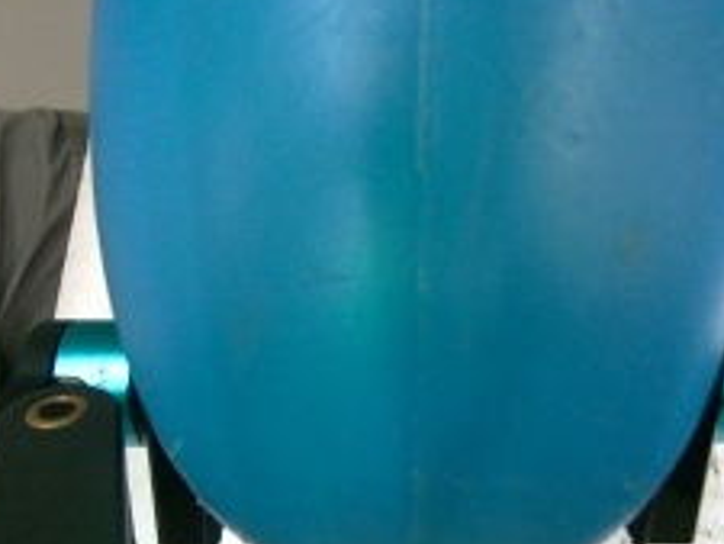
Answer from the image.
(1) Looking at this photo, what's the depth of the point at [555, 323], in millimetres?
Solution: 54
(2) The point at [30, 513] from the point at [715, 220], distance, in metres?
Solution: 0.058
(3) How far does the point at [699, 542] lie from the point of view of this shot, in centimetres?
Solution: 26.2
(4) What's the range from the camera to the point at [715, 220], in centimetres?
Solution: 5.5
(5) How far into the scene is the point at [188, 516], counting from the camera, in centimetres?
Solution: 7.7
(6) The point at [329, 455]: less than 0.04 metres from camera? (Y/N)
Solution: N
